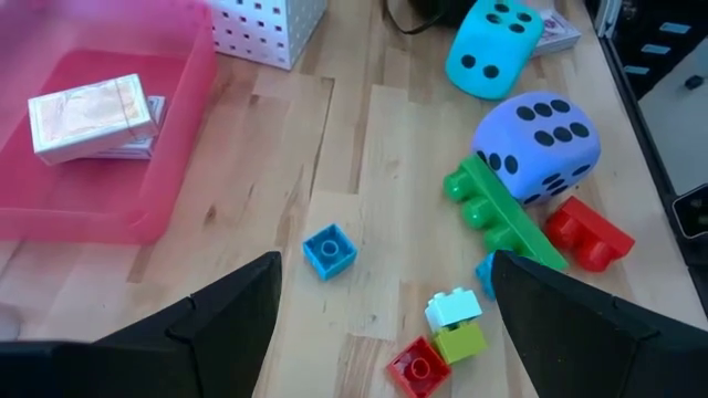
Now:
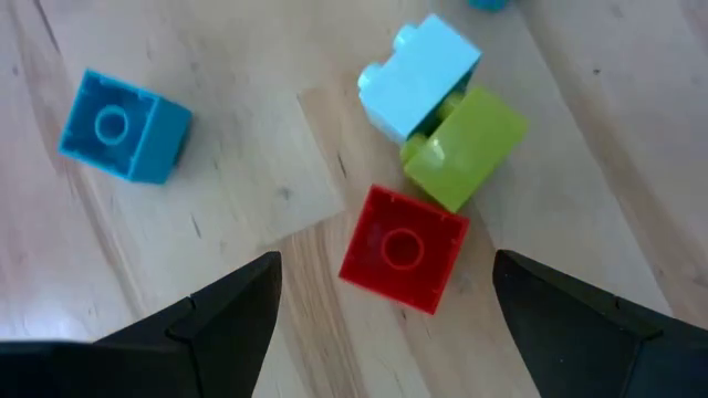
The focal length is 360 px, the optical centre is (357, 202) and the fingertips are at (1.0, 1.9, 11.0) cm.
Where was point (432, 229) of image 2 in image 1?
[435, 366]
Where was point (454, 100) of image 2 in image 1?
[465, 323]
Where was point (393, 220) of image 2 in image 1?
[422, 354]
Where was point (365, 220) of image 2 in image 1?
[410, 348]
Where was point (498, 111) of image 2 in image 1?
[479, 336]
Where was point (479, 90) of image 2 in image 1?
[476, 325]
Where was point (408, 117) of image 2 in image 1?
[446, 319]
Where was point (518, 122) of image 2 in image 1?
[485, 344]
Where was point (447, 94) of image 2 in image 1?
[463, 319]
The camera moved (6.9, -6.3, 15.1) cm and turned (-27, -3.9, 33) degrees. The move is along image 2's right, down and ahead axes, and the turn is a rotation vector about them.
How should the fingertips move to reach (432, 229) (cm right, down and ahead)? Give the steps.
Same point in image 1: (435, 366)
Lens distortion: small
Without the rotation = (435, 366) rotated by (27, 3.9, -33) degrees = (482, 125)
Parallax in y = 125 - 229 = -104 px
Pixels from centre = 125 - 202 = -77 px
Depth = (focal length · move down - pixels from centre · move ahead) / parallax = (360 · (-6.3) - (-77) · 15.1) / (-104) = (-2268 - (-1162.7)) / (-104) = -1105.3 / (-104) = 10.6 cm
Right of the camera = (x - centre x) · depth / focal length = (432 - 357) · 10.6 / 360 = 2.2 cm
Down from the camera = (y - centre y) · depth / focal length = (229 - 202) · 10.6 / 360 = 0.8 cm
From the fingertips = (right, down, depth) - fingertips = (2.2, 0.8, 10.6) - (1.0, 1.9, 11.0) = (1.2, -1.1, -0.4) cm
If I closed now, would that point be between the fingertips? maybe
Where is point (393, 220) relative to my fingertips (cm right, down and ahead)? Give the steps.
Same point in image 1: (422, 354)
Lens distortion: small
Without the rotation = (422, 354) rotated by (27, 3.9, -33) degrees = (466, 122)
Parallax in y = 122 - 220 = -98 px
Pixels from centre = 122 - 202 = -80 px
Depth = (focal length · move down - pixels from centre · move ahead) / parallax = (360 · (-6.3) - (-80) · 15.1) / (-98) = (-2268 - (-1208)) / (-98) = -1060 / (-98) = 10.8 cm
Right of the camera = (x - centre x) · depth / focal length = (393 - 357) · 10.8 / 360 = 1.1 cm
Down from the camera = (y - centre y) · depth / focal length = (220 - 202) · 10.8 / 360 = 0.5 cm
From the fingertips = (right, down, depth) - fingertips = (1.1, 0.5, 10.8) - (1.0, 1.9, 11.0) = (0.1, -1.4, -0.2) cm
If I closed now, would that point be between the fingertips? maybe
